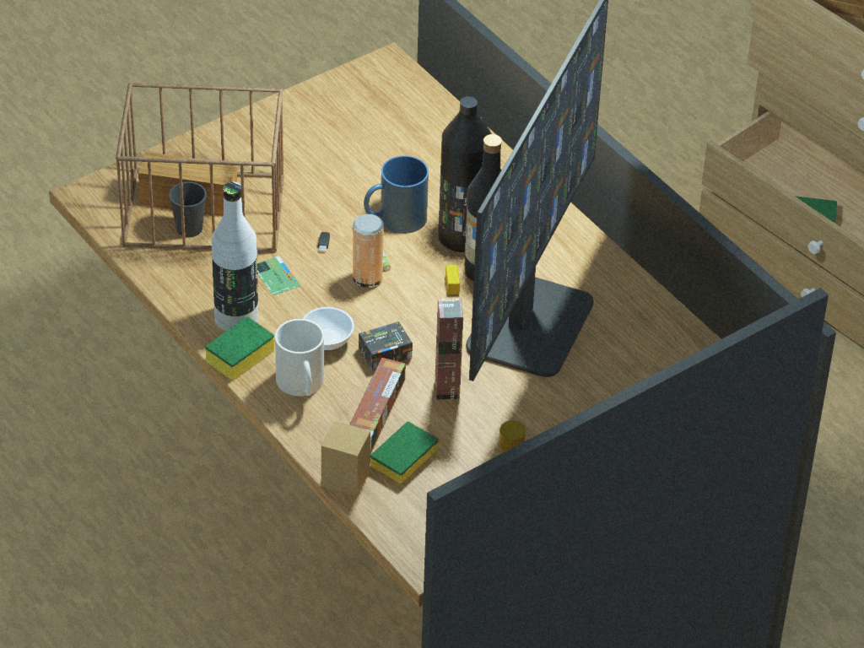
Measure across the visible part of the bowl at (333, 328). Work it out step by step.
Real span ≈ 7.6 cm
Edges: (320, 308), (344, 344)
Span in pixels = √((344 − 320)² + (344 − 308)²) = 43 px
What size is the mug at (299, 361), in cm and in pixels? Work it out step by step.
Real span ≈ 12.8 cm
Edges: (299, 319), (299, 395)
Span in pixels = 395 − 319 = 76 px
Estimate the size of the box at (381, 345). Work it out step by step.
Real span ≈ 8.4 cm
Edges: (362, 352), (408, 338)
Span in pixels = √((408 − 362)² + (352 − 338)²) = 48 px
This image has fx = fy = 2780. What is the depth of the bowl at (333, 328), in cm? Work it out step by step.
Distance = focal length × real span ÷ span in pixels = 2780 × 7.6 ÷ 43 = 491.3 cm
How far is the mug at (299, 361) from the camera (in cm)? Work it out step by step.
Distance = focal length × real span ÷ span in pixels = 2780 × 12.8 ÷ 76 = 468.2 cm
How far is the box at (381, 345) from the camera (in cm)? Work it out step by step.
Distance = focal length × real span ÷ span in pixels = 2780 × 8.4 ÷ 48 = 486.5 cm
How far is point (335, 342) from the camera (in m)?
4.76
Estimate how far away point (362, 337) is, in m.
4.73
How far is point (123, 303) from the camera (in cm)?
585.7
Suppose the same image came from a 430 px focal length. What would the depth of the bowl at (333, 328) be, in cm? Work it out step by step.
Distance = focal length × real span ÷ span in pixels = 430 × 7.6 ÷ 43 = 76.0 cm
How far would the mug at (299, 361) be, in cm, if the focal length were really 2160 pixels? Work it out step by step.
Distance = focal length × real span ÷ span in pixels = 2160 × 12.8 ÷ 76 = 363.8 cm
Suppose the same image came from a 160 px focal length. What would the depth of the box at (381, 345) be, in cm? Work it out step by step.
Distance = focal length × real span ÷ span in pixels = 160 × 8.4 ÷ 48 = 28.0 cm
